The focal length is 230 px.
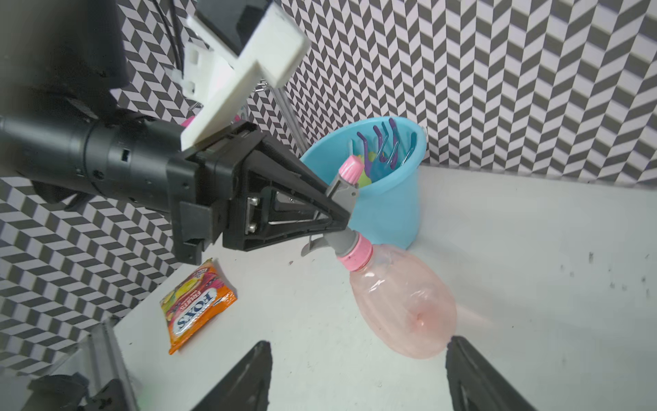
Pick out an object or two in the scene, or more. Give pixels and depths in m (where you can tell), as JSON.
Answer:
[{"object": "round blue plastic bucket", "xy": [387, 210], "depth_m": 0.346}, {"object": "translucent pink spray bottle", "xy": [406, 303]}, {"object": "purple fork", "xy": [394, 160]}]

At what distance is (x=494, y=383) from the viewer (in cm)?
6.5

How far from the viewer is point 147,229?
22.76 inches

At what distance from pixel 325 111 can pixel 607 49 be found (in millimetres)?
563

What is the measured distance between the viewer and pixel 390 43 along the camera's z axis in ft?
1.533

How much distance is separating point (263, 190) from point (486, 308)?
337 millimetres

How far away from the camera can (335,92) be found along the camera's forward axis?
2.043ft

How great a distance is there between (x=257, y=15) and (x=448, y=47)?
0.427 m

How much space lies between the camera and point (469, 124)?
479mm

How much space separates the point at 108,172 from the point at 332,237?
150mm

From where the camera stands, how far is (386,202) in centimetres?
33.5

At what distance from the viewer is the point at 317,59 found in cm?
59.0

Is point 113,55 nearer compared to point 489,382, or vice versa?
point 489,382

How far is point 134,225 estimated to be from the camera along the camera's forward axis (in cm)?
55.9

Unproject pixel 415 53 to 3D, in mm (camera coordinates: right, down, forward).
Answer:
(143, -297, 454)

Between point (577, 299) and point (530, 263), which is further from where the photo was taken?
point (530, 263)

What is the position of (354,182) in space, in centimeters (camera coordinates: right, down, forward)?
(0.9, -2.4, 18.2)

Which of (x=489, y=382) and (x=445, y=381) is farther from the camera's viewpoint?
(x=445, y=381)
